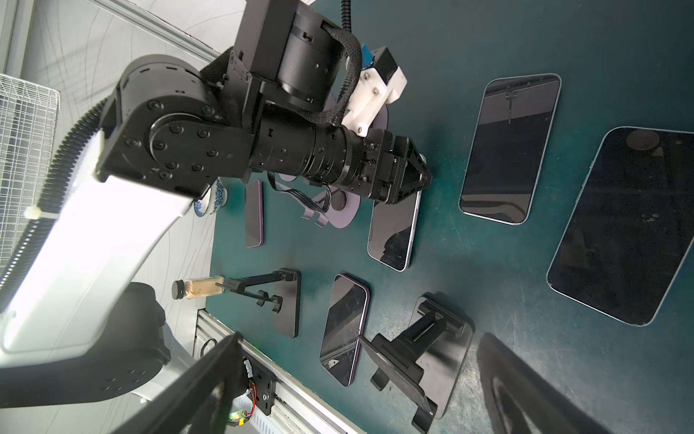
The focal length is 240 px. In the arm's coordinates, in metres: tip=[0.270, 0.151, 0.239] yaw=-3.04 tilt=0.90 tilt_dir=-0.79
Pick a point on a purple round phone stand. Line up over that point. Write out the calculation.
Purple round phone stand: at (343, 210)
Going straight down, the gripper lands at: (486, 294)
Gap right in the picture ≈ -0.208 m
Gap up in the picture ≈ 0.114 m
Picture right, in the arm's axes = (cos(yaw), sin(yaw)) = (cos(-3.04), sin(-3.04)) = (-0.995, -0.101)
Picture up, in the arm's axes = (-sin(yaw), cos(yaw)) = (0.101, -0.995)
Move = gap right × picture right + gap up × picture up = -0.208 × (-0.995, -0.101) + 0.114 × (0.101, -0.995) = (0.218, -0.092) m
Target = tip + move = (0.270, 0.151) + (0.218, -0.092) = (0.488, 0.059) m
Length of the move = √(0.218² + (-0.092)²) = 0.237 m
Lined up before the move (within 0.02 m)? 0.237 ≥ 0.02, so no
